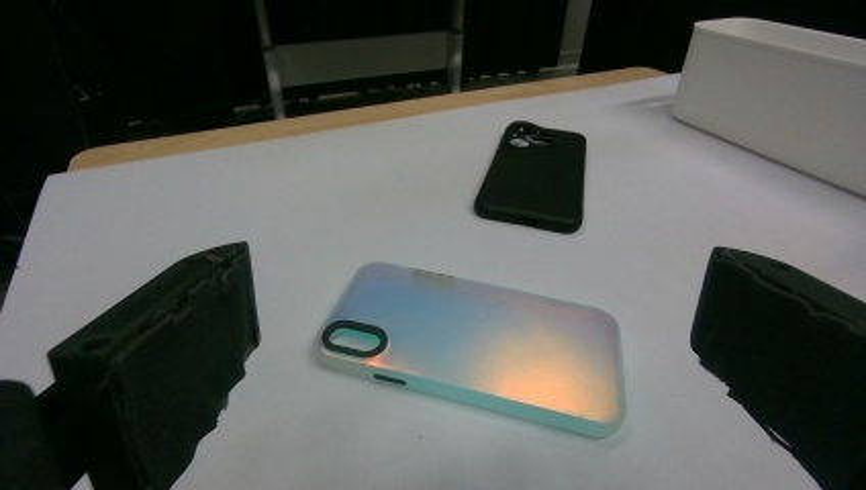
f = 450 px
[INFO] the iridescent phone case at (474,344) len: 0.146 m
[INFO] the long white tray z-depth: 0.391 m
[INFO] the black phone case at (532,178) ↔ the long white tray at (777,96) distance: 0.244 m
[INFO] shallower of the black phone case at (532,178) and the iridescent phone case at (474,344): the iridescent phone case
